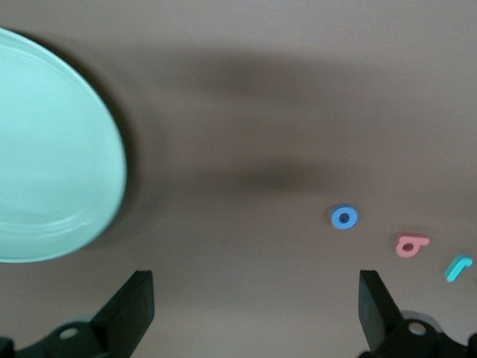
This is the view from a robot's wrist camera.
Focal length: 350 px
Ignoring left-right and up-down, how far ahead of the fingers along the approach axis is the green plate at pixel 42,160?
13.5 cm.
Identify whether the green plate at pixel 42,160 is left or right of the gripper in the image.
Left.
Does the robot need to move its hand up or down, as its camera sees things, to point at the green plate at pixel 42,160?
Up.
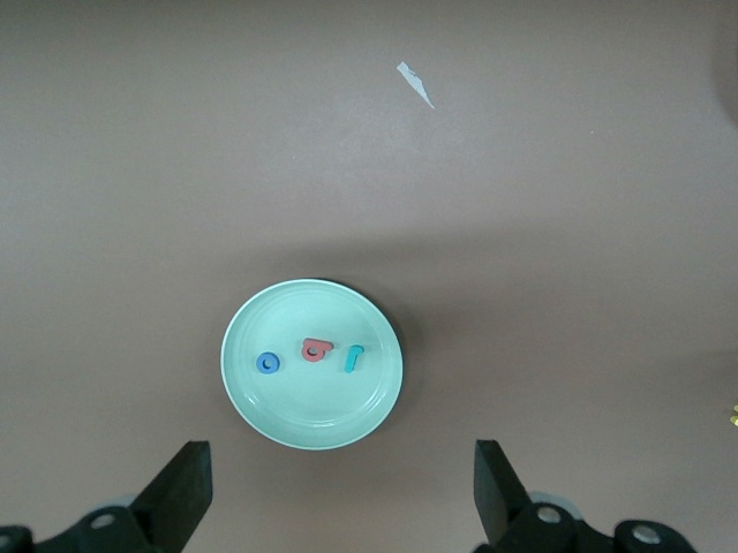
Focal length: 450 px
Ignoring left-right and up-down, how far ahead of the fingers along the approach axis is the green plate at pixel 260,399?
34.3 cm.
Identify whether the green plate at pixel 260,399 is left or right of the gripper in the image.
Left.
